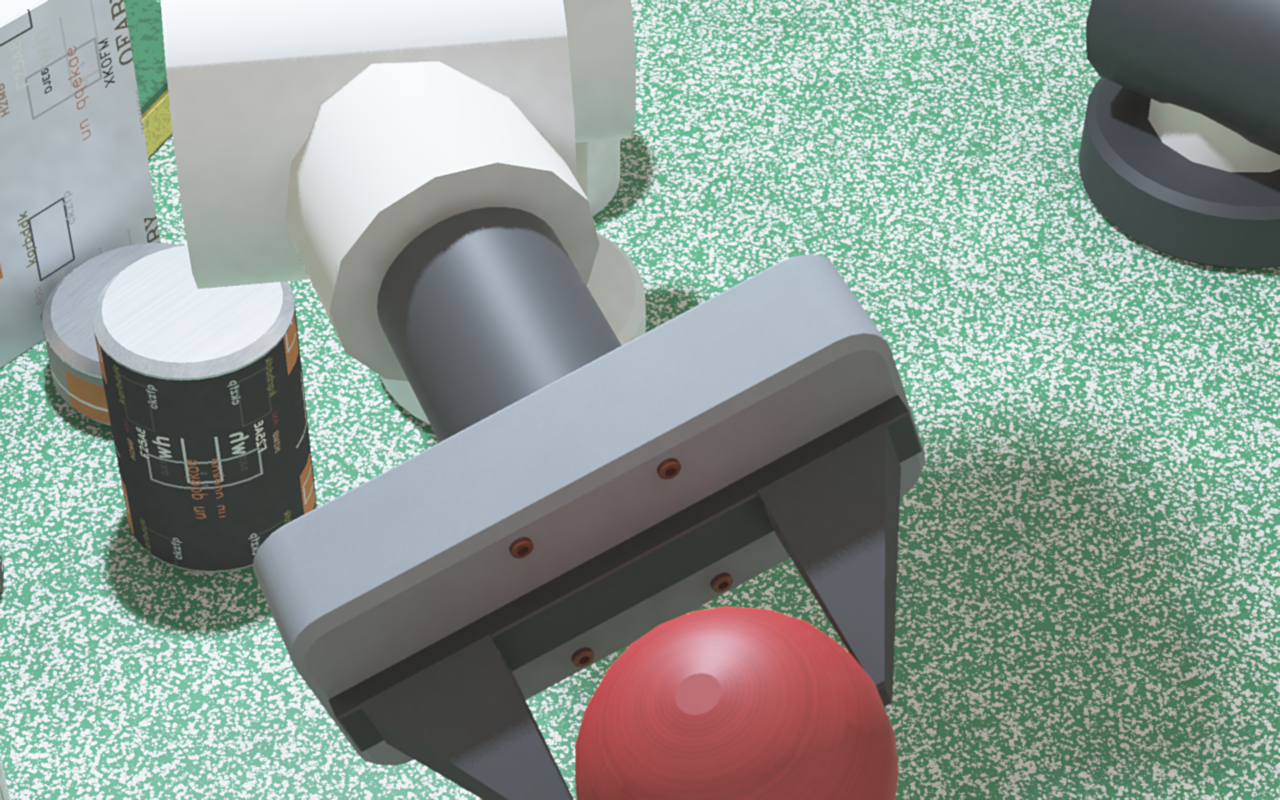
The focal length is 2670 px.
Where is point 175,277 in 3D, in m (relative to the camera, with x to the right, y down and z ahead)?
(-0.173, -0.046, 0.993)

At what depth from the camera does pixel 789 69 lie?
127.5 centimetres

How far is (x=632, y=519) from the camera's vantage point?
55.1 centimetres

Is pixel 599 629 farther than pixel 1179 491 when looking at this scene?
No

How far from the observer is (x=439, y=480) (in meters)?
0.549

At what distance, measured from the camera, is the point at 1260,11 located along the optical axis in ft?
3.612

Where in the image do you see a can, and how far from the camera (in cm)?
[204,411], 97.1 cm

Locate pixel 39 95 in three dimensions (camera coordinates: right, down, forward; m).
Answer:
(-0.239, -0.121, 1.062)

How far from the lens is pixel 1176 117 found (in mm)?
1164

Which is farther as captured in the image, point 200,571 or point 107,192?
point 107,192

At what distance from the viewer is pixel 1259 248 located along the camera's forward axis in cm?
115.6

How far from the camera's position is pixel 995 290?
1.158 meters

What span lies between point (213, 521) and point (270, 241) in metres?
0.387

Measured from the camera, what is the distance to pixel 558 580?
0.553m

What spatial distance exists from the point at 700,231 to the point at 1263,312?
0.247 meters

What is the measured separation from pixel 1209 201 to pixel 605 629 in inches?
25.28

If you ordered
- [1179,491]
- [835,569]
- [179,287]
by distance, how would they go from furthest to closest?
[1179,491] > [179,287] > [835,569]

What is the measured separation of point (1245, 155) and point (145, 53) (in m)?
0.498
